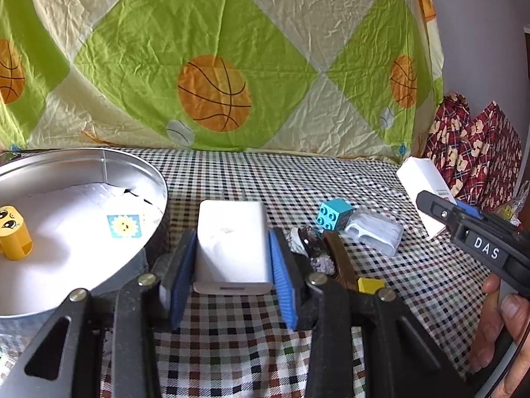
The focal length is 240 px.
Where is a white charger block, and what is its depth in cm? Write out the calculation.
Pixel: (233, 257)
Edge pixels: (198, 246), (269, 249)
Span in pixels = sqrt((269 - 198)^2 + (249 - 246)^2) = 71 px
True span ≈ 3.4 cm
Depth = focal length * true span / span in pixels = 240 * 3.4 / 71 = 11.5 cm
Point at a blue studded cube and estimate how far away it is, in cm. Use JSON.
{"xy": [331, 210], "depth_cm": 27.6}
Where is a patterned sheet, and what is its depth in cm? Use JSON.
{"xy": [233, 355], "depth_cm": 12.7}
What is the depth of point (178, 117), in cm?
46.7
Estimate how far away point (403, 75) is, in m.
0.501
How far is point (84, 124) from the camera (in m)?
0.433
